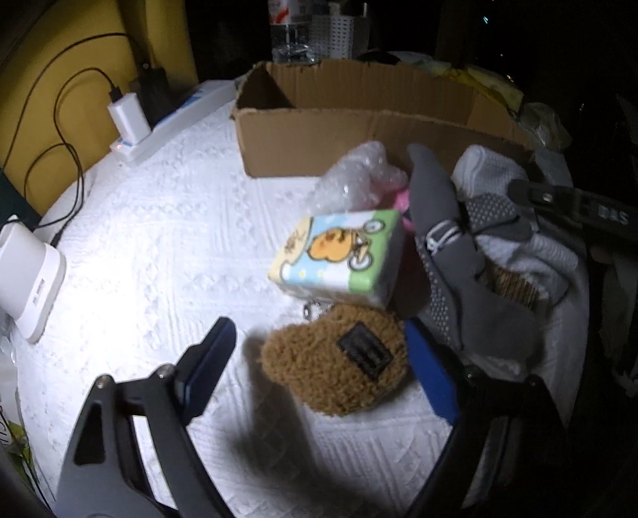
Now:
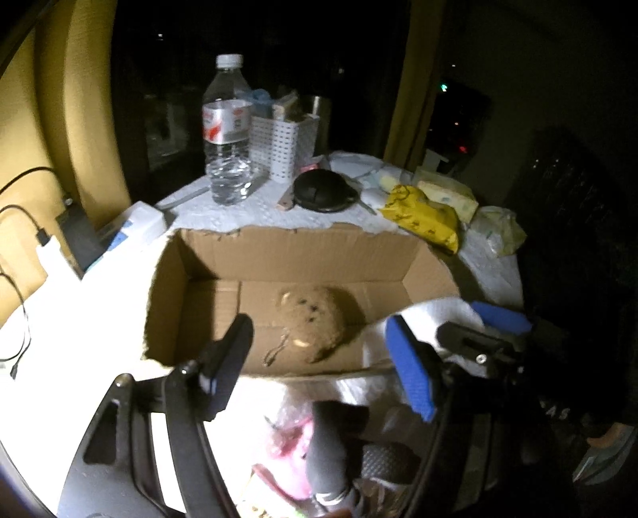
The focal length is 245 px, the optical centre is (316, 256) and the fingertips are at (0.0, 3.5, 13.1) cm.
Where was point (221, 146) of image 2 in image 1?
[288, 27]
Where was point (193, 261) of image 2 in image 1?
[274, 92]
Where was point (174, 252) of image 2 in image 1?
[258, 81]
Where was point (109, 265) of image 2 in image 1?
[181, 121]
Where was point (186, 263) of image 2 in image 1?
[267, 93]
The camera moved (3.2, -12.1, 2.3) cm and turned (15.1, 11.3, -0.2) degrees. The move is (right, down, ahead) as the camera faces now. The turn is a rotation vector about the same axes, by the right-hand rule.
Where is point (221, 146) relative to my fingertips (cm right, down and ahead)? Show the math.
Same point in image 1: (288, 27)
Lens distortion: too large to triangulate
Estimated depth ≈ 28.4 cm
Right of the camera ≈ -12.8 cm
Down from the camera ≈ -14.7 cm
Offset = (right, down, depth) − fingertips = (-12.8, -14.7, 28.4) − (0.0, 3.5, 13.1) = (-12.8, -18.2, 15.3) cm
If I closed now, would that point be between the fingertips? no
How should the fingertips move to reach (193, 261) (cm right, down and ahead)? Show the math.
Same point in image 1: (274, 92)
Lens distortion: too large to triangulate
Estimated depth ≈ 22.4 cm
Right of the camera ≈ -12.5 cm
Down from the camera ≈ 0.5 cm
Offset = (right, down, depth) − fingertips = (-12.5, 0.5, 22.4) − (0.0, 3.5, 13.1) = (-12.5, -3.0, 9.3) cm
If I closed now, would that point be between the fingertips? no
